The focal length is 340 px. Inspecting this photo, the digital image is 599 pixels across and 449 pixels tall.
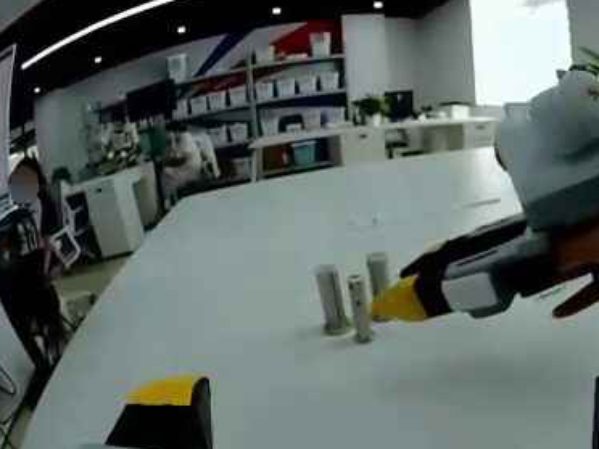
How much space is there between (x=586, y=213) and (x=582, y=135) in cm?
4.1

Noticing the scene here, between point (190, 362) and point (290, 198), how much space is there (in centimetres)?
57.1

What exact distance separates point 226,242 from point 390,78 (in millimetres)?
5480

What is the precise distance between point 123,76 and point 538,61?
6036 mm

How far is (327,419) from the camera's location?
0.699ft

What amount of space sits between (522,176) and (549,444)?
16.9 centimetres

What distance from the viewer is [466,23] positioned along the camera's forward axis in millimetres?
3700

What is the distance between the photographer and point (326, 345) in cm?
29.6

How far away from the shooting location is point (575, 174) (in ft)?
0.410

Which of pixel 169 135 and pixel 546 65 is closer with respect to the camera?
pixel 546 65

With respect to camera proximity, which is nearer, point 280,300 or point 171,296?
point 280,300

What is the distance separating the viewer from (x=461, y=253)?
221 millimetres

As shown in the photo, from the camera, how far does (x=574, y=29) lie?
1857mm

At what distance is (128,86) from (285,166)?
3.211m

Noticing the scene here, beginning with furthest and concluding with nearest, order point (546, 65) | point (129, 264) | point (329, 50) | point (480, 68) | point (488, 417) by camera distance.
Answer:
point (329, 50)
point (480, 68)
point (546, 65)
point (129, 264)
point (488, 417)

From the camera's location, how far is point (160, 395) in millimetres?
89

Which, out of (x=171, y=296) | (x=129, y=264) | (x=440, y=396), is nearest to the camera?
(x=440, y=396)

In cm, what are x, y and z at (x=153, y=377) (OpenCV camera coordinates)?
(-15.1, 14.1, 28.7)

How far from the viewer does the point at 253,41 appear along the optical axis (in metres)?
5.068

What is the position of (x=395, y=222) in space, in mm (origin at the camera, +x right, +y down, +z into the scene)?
(161, -3, 557)

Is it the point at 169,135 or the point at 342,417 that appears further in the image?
the point at 169,135

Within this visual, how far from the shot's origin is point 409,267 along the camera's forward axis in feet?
0.829

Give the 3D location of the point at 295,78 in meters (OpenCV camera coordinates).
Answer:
(-0.161, -2.227, 4.923)
